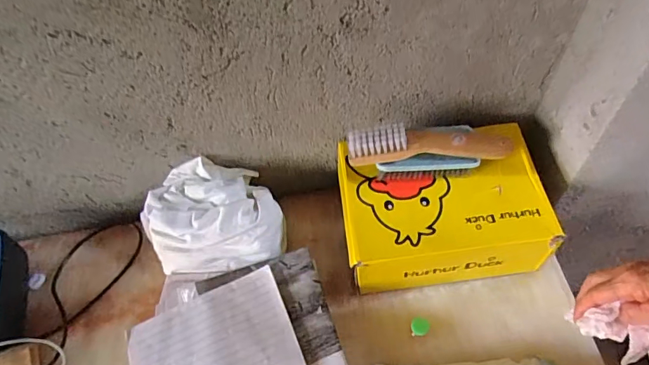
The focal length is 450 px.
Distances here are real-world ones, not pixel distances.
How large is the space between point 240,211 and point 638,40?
18.72 inches

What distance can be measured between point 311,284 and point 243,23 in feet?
0.996

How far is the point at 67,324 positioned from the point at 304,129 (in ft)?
1.307

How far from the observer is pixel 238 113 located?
566 millimetres

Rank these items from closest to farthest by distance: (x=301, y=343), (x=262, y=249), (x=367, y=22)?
(x=367, y=22) < (x=301, y=343) < (x=262, y=249)

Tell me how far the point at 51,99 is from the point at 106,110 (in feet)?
0.172

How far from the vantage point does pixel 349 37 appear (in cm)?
48.9

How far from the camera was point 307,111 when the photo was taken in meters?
0.576

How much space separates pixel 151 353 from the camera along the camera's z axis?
1.778ft

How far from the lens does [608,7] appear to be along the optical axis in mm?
457

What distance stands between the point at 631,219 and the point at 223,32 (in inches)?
26.51

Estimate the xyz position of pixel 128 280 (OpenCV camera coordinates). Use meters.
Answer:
(-0.269, 0.136, 0.645)

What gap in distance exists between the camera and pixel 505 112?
617mm

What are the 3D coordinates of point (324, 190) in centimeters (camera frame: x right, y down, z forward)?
(0.1, 1.3, 68.2)

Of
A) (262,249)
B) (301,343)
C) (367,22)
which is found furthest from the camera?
(262,249)

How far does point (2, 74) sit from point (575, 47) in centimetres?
62.1

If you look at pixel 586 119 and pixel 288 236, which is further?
pixel 288 236

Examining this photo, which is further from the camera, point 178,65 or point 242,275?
point 242,275

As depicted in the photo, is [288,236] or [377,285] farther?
[288,236]

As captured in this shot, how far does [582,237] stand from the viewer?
738mm

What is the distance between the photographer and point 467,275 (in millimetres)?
578

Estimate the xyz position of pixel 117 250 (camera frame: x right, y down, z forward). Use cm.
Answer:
(-28.8, 9.6, 65.9)

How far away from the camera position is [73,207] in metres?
0.677
